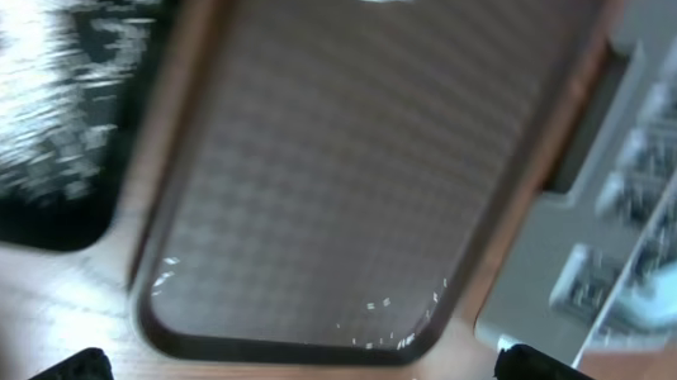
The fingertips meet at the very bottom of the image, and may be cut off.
Q: Which way is the brown tray at pixel 370,108 from the gripper, left or right? Tell me briefly.
A: Right, that's it.
Q: Robot, how far forward along the approach axis is the brown tray at pixel 370,108 from your fingertips? I need it in cm. Tell me briefly.
A: Still 22 cm.
